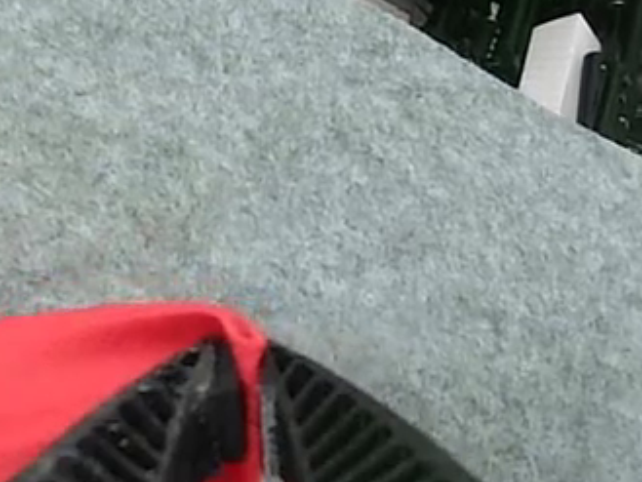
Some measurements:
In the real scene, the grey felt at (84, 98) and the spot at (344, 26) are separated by 7.6 centimetres, point to point.
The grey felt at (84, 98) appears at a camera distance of 20.6 centimetres.
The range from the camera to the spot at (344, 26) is 24.3 centimetres.
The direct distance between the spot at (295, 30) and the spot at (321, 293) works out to 7.4 centimetres.
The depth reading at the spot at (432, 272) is 22.4 centimetres.
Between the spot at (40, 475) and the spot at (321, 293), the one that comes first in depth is the spot at (40, 475).
